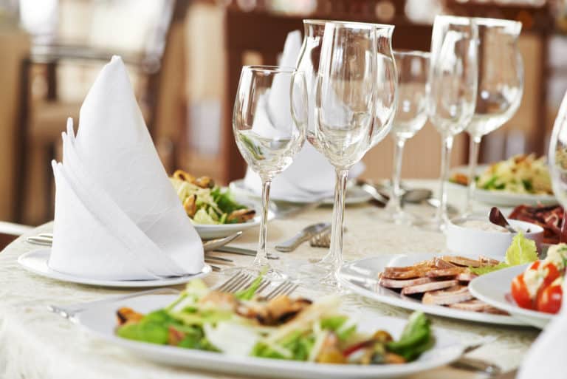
- How far is the white napkin on plate at pixel column 117, row 193 from where the picture was taken? Tell me briefly.
- Roughly 1150 millimeters from the viewpoint.
- Checking: how far is the point at column 19, row 277 from my camera right now? Tell me briefly.
- Close to 1139 millimeters.
- Report the depth value at the small white bowl. Tell me briefly.
- 1281 millimeters from the camera.
